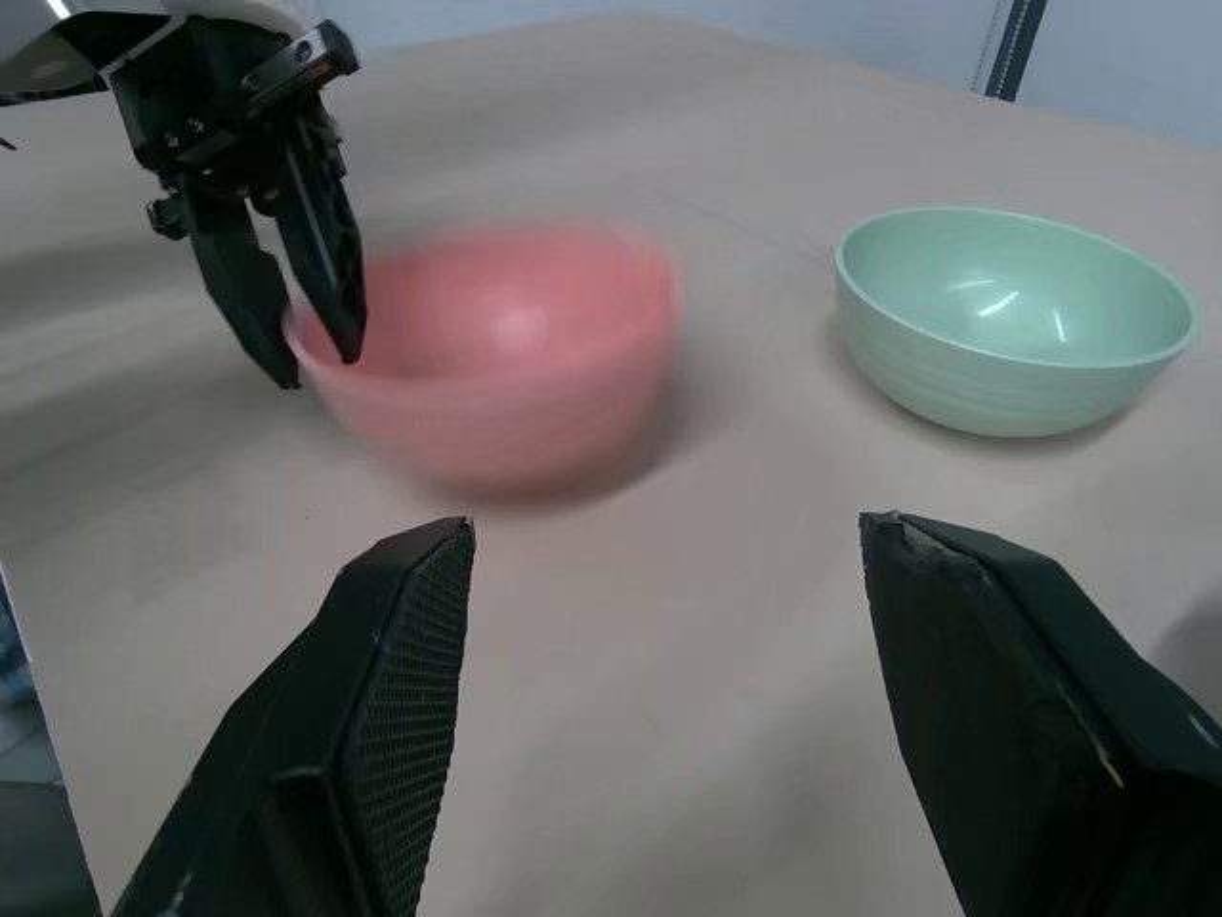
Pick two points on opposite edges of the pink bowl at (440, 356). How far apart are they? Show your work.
True span ≈ 11.7 cm
Endpoints: (296, 356), (669, 356)
Span in pixels = 669 - 296 = 373 px
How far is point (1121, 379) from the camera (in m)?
0.243
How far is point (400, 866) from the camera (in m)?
0.069
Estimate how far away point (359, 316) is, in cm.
24.7
